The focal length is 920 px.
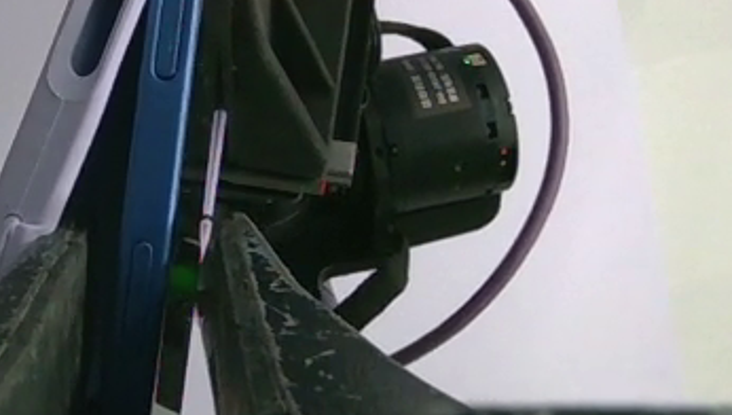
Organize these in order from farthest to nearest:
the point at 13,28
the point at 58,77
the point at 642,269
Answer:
the point at 642,269, the point at 13,28, the point at 58,77

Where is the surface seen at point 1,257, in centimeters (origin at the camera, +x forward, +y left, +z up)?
(12.2, 5.1, -0.7)

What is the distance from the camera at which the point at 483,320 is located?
2.964ft

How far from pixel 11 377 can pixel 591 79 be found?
87.8cm

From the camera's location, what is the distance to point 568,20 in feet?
2.97

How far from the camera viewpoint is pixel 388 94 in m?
0.32

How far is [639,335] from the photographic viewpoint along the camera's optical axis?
933mm

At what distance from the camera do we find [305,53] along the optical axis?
21.5 centimetres

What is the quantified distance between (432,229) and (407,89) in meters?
0.06

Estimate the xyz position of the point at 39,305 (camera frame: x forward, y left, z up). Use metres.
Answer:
(0.098, 0.036, -0.011)

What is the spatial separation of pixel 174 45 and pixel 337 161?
102 mm

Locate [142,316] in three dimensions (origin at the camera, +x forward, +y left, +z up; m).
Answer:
(0.130, 0.032, -0.016)

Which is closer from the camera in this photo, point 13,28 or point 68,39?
point 68,39

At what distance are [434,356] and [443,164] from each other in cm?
59.5

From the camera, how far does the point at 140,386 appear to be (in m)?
0.13

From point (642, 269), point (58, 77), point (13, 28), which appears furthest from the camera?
point (642, 269)

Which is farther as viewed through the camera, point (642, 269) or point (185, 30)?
point (642, 269)

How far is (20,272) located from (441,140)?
229 mm

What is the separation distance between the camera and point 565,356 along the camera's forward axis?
36.05 inches

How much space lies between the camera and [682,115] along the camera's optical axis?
98.0 cm

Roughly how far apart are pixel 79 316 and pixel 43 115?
3.0cm

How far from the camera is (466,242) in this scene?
0.90 meters
